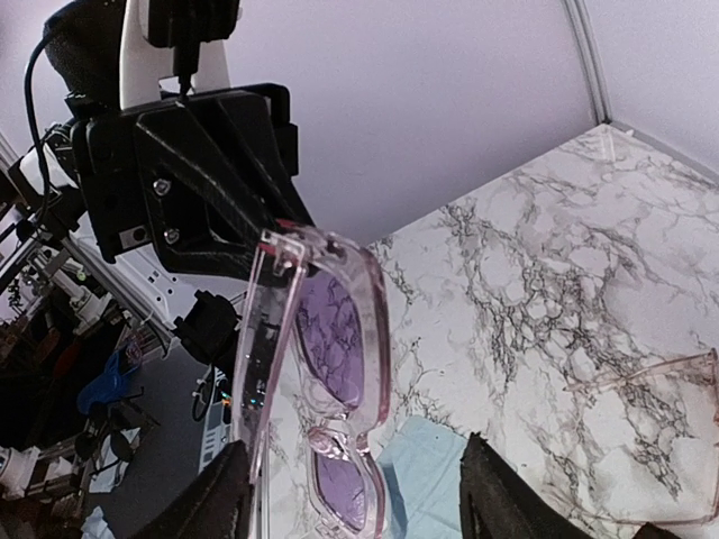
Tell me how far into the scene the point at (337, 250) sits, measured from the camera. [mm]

92 millimetres

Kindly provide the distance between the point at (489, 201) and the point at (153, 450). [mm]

693 millimetres

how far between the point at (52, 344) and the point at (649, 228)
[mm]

3557 millimetres

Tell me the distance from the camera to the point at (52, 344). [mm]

2470 millimetres

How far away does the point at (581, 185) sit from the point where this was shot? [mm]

505 millimetres

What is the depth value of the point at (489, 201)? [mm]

592 millimetres

